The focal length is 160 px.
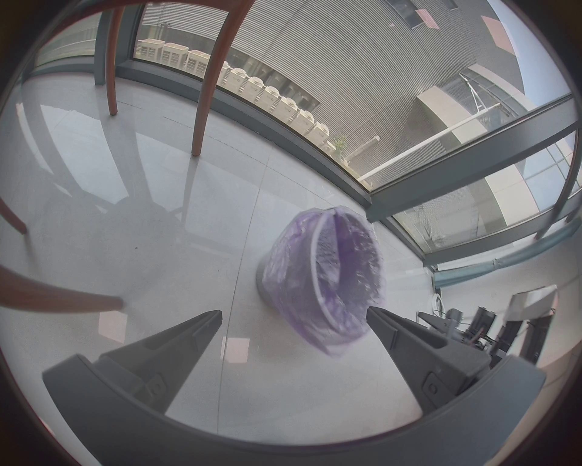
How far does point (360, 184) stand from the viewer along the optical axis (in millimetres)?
813

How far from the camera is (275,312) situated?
400 mm

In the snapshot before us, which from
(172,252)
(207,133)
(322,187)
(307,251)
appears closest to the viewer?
(307,251)

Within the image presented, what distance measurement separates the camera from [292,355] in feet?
1.272

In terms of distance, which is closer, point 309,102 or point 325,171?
point 309,102

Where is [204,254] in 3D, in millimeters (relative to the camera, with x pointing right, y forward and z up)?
(-201, 337, -48)

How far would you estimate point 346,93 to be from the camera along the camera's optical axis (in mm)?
452

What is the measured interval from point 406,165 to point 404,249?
0.796 m

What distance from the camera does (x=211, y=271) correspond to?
1.103 feet

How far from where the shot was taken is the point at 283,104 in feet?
1.707

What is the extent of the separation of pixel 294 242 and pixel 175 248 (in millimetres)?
273

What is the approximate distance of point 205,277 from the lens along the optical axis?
0.325 metres

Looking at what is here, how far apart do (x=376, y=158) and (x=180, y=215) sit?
83.6 centimetres

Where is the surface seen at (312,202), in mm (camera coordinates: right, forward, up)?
(84, 605, 125)

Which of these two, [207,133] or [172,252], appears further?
[207,133]

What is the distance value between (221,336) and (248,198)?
37.1 centimetres

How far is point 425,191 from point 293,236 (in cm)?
74.9

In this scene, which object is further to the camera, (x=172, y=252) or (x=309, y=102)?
(x=309, y=102)

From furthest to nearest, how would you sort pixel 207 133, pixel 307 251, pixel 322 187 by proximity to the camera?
pixel 322 187 → pixel 207 133 → pixel 307 251

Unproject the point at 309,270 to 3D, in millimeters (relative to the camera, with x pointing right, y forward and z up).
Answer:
(23, 191, -44)

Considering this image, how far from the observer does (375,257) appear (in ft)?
1.031

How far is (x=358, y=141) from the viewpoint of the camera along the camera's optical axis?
2.060 feet

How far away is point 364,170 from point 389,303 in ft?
2.530
